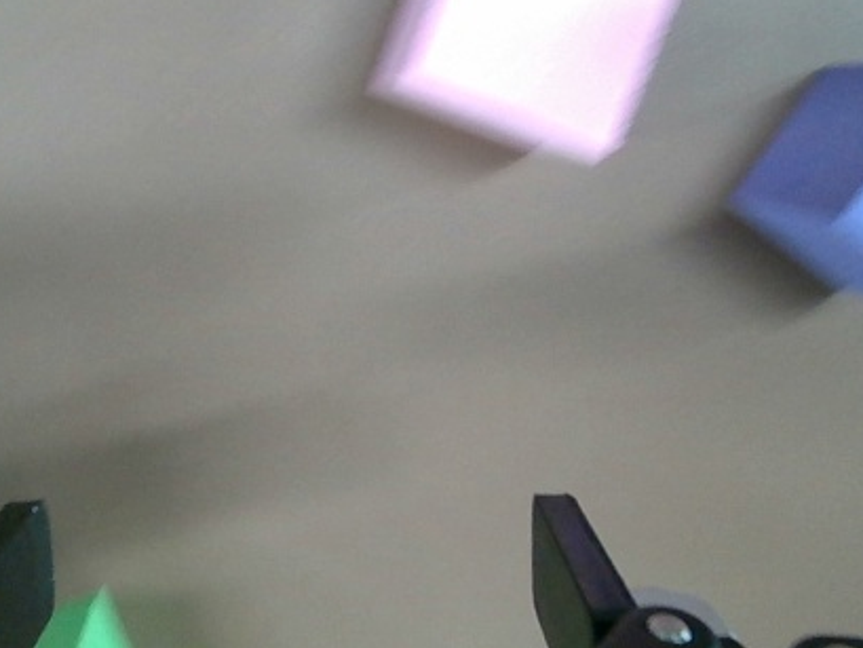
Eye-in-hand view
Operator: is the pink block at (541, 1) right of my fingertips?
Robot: Yes.
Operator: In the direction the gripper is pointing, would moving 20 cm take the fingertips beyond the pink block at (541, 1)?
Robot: Yes.
